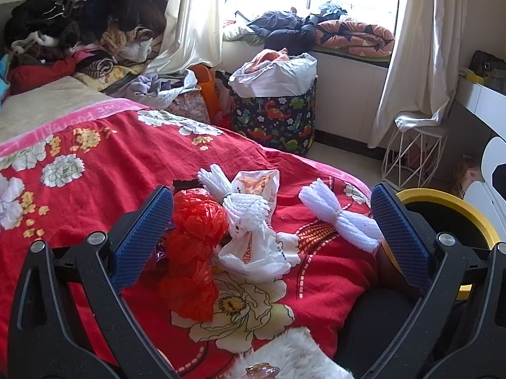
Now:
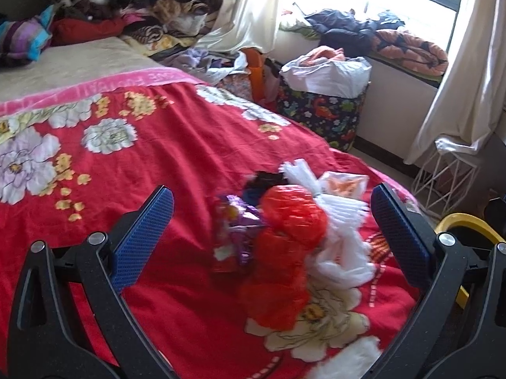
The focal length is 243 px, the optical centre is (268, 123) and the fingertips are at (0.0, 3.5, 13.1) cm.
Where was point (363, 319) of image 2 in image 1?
[288, 310]
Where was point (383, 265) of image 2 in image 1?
[313, 255]
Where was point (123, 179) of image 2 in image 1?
[74, 205]
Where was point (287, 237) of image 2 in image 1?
[188, 235]
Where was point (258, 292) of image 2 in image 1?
[171, 286]
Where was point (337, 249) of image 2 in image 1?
[247, 243]
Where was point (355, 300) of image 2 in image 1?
[280, 292]
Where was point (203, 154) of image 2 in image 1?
[137, 174]
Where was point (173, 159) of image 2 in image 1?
[112, 183]
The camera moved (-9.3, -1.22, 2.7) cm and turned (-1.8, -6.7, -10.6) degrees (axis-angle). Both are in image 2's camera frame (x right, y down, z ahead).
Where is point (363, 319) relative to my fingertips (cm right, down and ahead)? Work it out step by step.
In image 1: (288, 310)
Lens distortion: too large to triangulate
Depth by eye ~ 17.7 cm
Right of the camera ~ 10.1 cm
Down from the camera ~ 20.8 cm
From the fingertips = (right, down, depth) - fingertips = (10.1, 20.8, 17.7) - (0.0, 3.5, 13.1) = (10.1, 17.3, 4.6) cm
Is that point where the fingertips would close? no
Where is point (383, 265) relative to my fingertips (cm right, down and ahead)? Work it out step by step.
In image 1: (313, 255)
Lens distortion: too large to triangulate
Depth by eye ~ 24.9 cm
Right of the camera ~ 14.9 cm
Down from the camera ~ 18.5 cm
From the fingertips = (right, down, depth) - fingertips = (14.9, 18.5, 24.9) - (0.0, 3.5, 13.1) = (14.9, 15.0, 11.8) cm
Is that point where the fingertips would close? no
